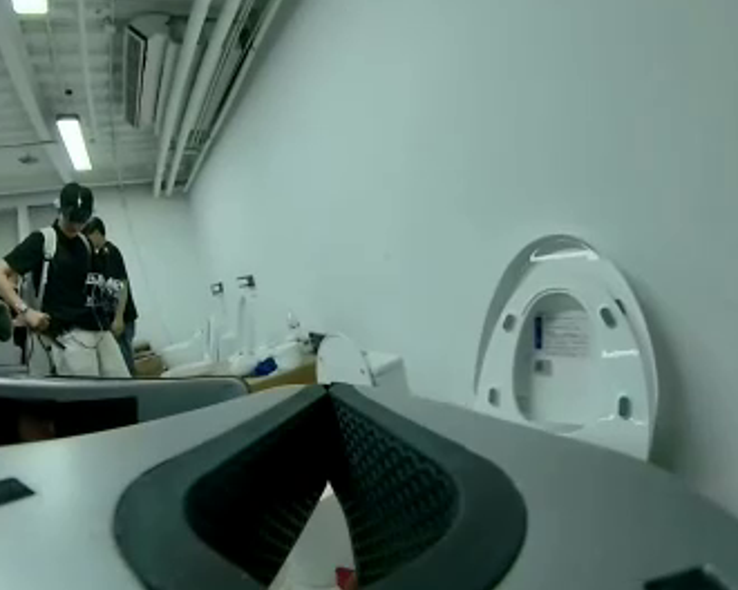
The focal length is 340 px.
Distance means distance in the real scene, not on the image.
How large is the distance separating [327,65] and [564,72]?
1.128 m

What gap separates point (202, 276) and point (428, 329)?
4.211 m

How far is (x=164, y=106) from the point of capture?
7.627 ft

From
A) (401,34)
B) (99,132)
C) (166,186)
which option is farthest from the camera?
(166,186)

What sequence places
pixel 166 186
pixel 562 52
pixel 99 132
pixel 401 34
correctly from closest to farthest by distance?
1. pixel 562 52
2. pixel 401 34
3. pixel 99 132
4. pixel 166 186

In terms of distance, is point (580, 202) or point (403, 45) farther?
point (403, 45)

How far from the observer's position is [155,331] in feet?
14.359

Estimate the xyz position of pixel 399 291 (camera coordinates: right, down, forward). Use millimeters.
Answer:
(119, -12, 1345)

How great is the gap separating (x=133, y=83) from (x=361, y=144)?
2173 millimetres

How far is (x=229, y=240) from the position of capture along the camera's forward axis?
3105mm

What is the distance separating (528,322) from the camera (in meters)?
0.833

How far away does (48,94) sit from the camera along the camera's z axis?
1.821 meters

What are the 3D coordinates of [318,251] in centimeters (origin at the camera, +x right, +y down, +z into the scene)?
(-26.7, -22.9, 177.7)

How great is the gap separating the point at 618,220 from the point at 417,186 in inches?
25.59

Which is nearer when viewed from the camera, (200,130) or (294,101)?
(294,101)

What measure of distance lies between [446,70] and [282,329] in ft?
6.430

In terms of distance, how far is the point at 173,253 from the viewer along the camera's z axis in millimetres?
4520

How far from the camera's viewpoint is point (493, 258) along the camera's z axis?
97.7 cm

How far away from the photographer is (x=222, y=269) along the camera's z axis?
348.3 centimetres

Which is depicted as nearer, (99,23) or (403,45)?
(403,45)

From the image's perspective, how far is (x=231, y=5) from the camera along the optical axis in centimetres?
129.1

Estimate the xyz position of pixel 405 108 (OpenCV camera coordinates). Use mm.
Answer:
(145, -653, 1076)

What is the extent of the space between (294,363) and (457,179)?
1047mm
